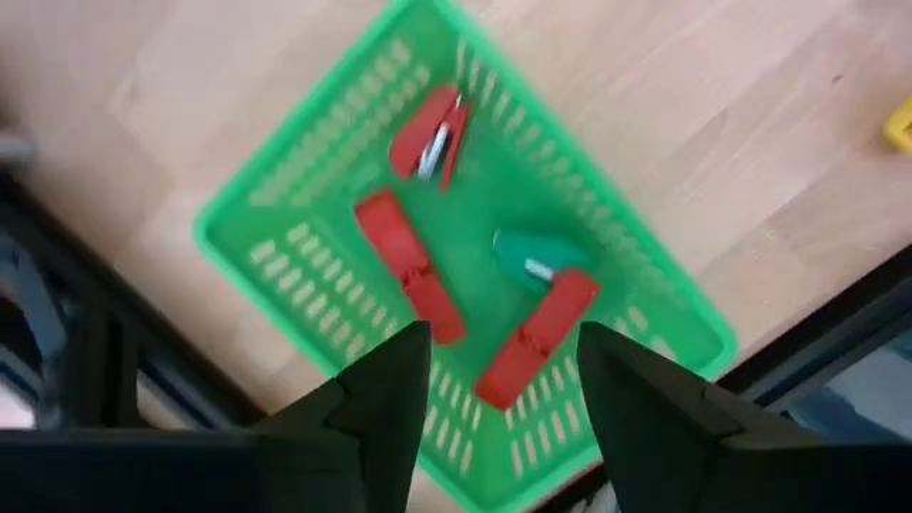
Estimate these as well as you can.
in the frame, does the green remover at <535, 260> sit left or right of the green basket at <292, 250>?
right
Assess: does a 1 in forward motion of the gripper leave the fingertips short of the green basket at <292, 250>?
yes
